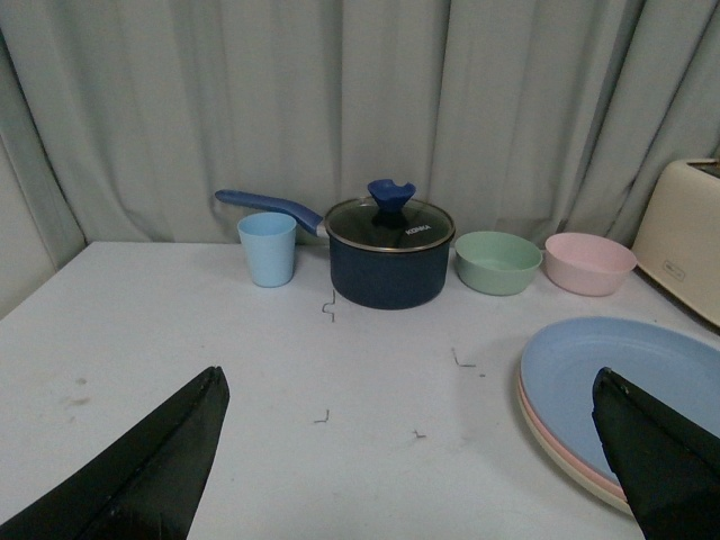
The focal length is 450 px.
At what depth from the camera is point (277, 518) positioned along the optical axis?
1.098ft

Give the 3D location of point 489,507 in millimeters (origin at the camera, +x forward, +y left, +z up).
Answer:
(343, -100, -178)

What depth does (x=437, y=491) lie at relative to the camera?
1.169 feet

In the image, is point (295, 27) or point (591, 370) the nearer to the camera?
point (591, 370)

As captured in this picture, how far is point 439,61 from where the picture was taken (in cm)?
55.1

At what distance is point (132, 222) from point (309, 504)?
0.545 metres

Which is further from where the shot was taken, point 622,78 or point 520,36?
point 622,78

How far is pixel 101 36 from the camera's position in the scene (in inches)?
21.19

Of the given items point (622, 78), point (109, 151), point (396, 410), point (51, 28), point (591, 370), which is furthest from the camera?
point (109, 151)

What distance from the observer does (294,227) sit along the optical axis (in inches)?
23.38

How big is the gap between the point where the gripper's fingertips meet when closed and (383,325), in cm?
45.2

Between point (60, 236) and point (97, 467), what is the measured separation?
0.719 meters

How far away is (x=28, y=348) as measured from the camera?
50.7cm

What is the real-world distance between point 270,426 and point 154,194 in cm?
42.5

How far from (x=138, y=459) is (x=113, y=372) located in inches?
18.45

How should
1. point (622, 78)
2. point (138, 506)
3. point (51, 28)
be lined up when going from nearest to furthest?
point (138, 506)
point (51, 28)
point (622, 78)

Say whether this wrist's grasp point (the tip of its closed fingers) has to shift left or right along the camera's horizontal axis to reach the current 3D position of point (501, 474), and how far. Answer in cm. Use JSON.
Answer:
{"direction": "right", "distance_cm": 10.8}

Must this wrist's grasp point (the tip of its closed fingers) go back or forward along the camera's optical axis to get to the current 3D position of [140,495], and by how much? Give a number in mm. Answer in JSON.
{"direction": "back", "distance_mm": 33}

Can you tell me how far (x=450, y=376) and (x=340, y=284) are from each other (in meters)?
0.197

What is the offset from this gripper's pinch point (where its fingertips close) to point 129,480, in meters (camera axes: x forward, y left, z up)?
(-0.035, 0.043, -0.009)

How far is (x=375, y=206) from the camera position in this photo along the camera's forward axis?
2.007 ft

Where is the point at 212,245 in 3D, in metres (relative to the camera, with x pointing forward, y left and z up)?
(0.737, 0.242, 0.051)

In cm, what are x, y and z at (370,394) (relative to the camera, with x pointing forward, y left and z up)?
(44.9, -1.1, -11.7)

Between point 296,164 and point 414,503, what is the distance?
45.5 centimetres

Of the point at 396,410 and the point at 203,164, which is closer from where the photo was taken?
the point at 396,410

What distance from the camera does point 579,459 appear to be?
13.42 inches

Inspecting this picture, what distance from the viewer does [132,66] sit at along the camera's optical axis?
546 millimetres
